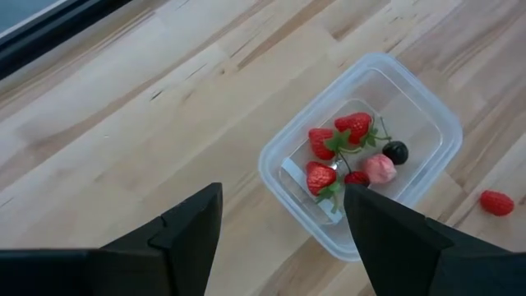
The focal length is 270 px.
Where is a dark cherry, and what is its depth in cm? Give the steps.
Pixel: (395, 150)
Edge pixels: (388, 143), (406, 160)
Apparent size = √((406 - 388)² + (160 - 143)²) = 25 px
Physical size ≈ 2.5 cm
Distance from the camera = focal length · physical size / apparent size = 270 · 2.5 / 25 = 27.0 cm
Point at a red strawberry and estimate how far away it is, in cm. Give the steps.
Pixel: (497, 204)
Edge pixels: (492, 213), (501, 193)
Apparent size = √((501 - 492)² + (213 - 193)²) = 22 px
Physical size ≈ 2.3 cm
Distance from the camera = focal length · physical size / apparent size = 270 · 2.3 / 22 = 28.2 cm
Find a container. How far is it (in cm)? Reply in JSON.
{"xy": [376, 89], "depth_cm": 30.2}
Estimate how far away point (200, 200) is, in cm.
8.6
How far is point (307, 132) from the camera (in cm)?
28.5
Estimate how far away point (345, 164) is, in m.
0.280
